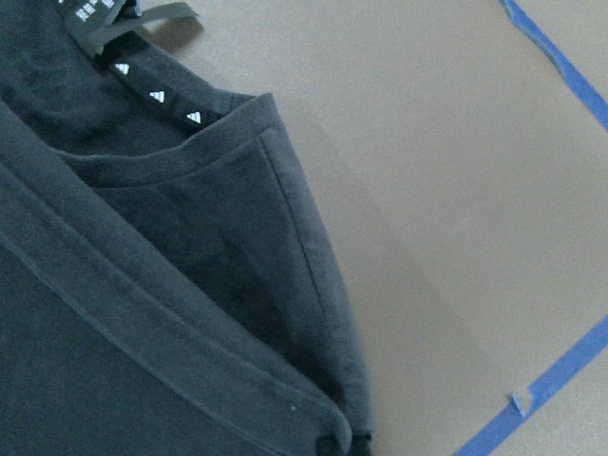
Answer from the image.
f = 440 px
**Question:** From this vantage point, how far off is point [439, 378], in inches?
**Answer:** That's 7.9 inches.

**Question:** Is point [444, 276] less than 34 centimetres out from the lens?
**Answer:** yep

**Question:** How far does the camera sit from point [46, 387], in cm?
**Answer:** That's 18.0 centimetres.

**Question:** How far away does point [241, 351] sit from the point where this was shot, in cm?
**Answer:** Depth: 16.9 centimetres.

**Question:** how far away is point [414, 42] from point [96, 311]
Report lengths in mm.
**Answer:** Looks like 194 millimetres.

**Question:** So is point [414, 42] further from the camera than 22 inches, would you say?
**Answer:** nope

